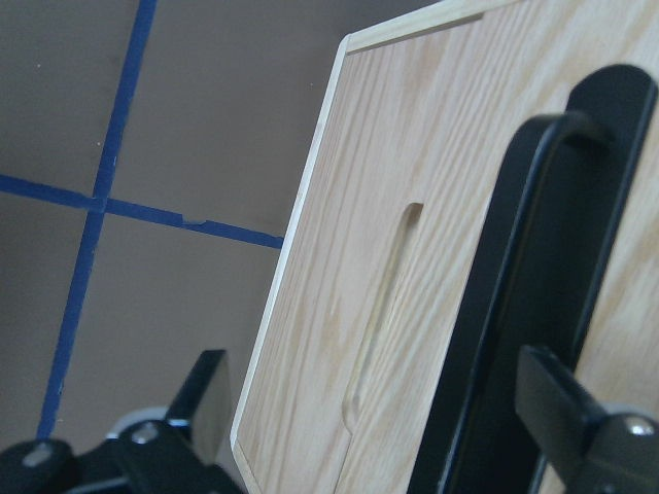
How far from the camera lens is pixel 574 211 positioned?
0.463 ft

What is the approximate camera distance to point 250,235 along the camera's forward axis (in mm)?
362

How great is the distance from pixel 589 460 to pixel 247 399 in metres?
0.320

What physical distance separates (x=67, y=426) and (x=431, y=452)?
29.8cm

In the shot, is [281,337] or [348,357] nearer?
[348,357]

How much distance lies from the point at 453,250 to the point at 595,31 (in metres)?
0.093

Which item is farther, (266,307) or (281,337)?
(266,307)

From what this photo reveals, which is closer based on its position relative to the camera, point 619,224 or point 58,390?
point 619,224

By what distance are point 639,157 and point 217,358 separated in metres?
0.134

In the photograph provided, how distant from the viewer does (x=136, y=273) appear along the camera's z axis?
0.333m

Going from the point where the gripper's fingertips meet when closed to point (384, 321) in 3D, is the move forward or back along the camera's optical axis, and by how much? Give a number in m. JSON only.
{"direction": "forward", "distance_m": 0.079}

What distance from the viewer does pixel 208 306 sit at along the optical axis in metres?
0.360

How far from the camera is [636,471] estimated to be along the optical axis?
8.3 centimetres

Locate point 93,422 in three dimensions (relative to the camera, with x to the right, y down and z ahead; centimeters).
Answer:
(-17.5, 12.7, 34.3)

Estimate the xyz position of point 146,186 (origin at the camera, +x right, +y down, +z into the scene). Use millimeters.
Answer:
(-128, -39, 323)

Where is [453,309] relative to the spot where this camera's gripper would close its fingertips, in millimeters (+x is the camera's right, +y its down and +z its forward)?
(35, -13, 36)

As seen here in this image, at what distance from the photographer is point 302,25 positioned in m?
0.342

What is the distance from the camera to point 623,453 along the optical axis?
3.59 inches

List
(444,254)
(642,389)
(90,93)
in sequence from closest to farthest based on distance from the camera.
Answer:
(642,389) < (444,254) < (90,93)

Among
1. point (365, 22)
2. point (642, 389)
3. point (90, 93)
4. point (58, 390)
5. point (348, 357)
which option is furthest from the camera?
point (365, 22)

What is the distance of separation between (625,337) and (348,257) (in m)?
0.167

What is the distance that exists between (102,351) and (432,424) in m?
0.272

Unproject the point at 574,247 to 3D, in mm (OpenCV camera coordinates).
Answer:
(70, 1, 142)

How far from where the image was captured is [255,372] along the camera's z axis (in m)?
0.369

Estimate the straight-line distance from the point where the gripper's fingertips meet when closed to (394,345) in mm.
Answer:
67

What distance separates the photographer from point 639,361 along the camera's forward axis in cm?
13.0

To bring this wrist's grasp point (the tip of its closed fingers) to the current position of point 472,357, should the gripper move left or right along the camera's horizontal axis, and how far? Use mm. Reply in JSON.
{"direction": "right", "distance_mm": 26}
